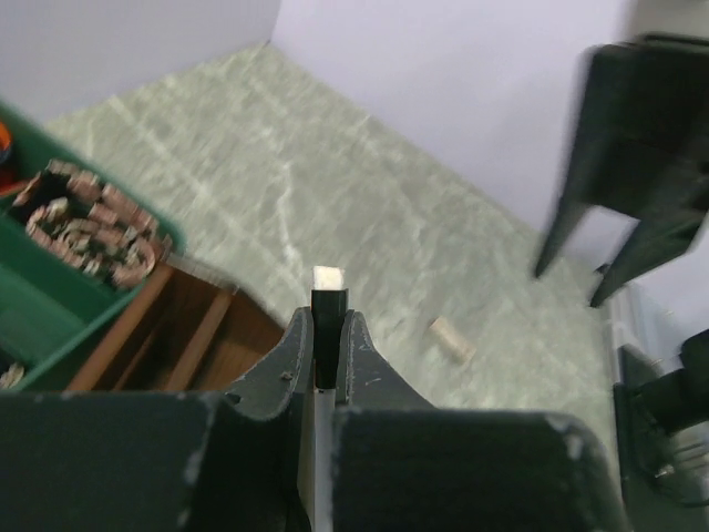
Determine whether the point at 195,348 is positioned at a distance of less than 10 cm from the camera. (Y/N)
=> N
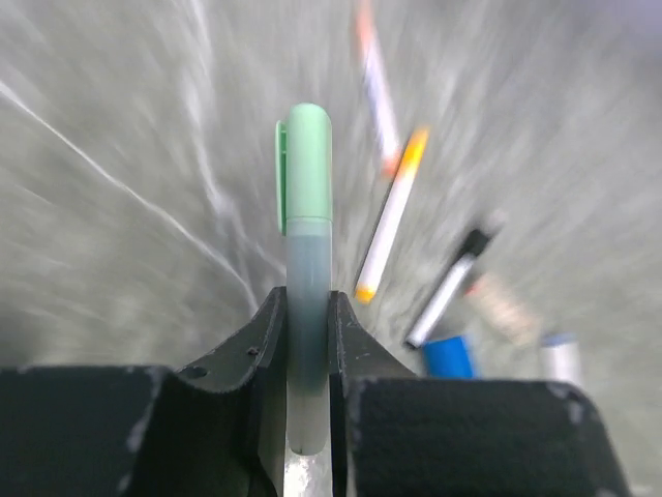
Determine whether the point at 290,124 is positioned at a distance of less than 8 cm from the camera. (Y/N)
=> N
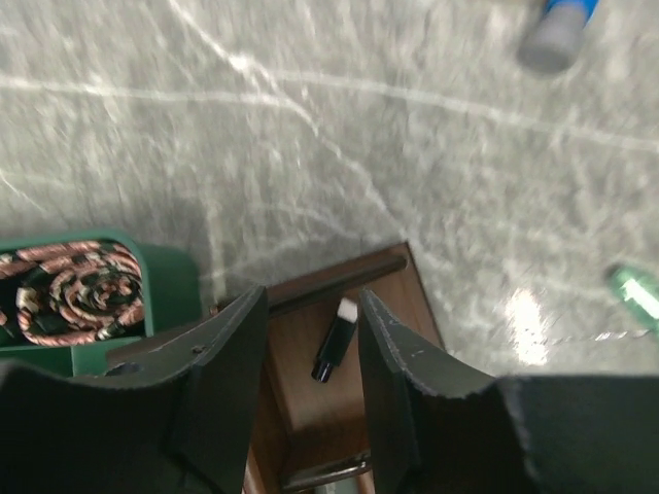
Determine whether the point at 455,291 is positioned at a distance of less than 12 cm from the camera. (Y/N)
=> N
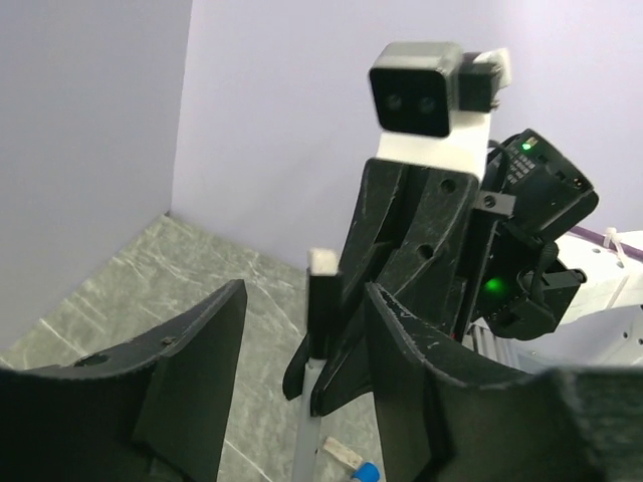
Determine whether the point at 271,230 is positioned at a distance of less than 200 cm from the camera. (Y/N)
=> Y
